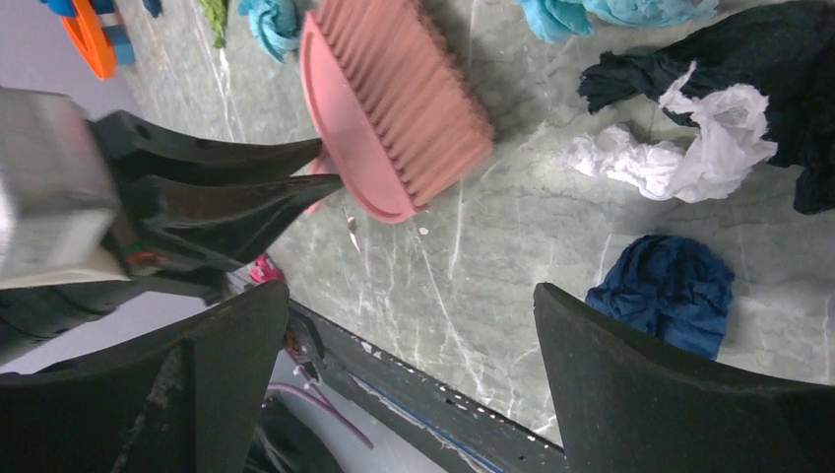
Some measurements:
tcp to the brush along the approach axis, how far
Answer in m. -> 0.089 metres
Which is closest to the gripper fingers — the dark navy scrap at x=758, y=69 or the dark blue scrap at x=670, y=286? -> The dark blue scrap
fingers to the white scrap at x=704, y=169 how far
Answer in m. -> 0.093 metres
